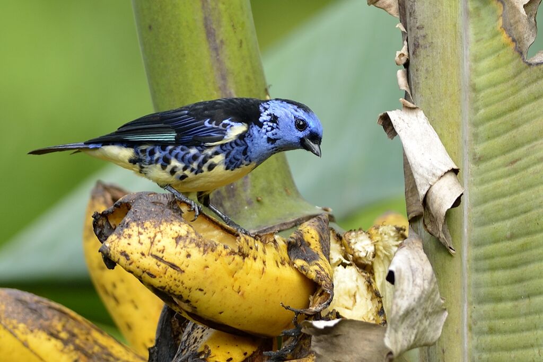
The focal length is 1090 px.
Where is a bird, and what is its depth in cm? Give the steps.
Pixel: (206, 145)
Opposite edges: (32, 154), (321, 128)
Apparent size = sqrt((321 - 32)**2 + (154 - 128)**2) = 290 px
Real size ~ 14.2 cm
Distance from the camera = focal length * real size / apparent size = 1090 * 14.2 / 290 = 53.4 cm
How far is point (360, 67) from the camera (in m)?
0.635
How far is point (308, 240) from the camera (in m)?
0.418
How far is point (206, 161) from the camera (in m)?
0.527
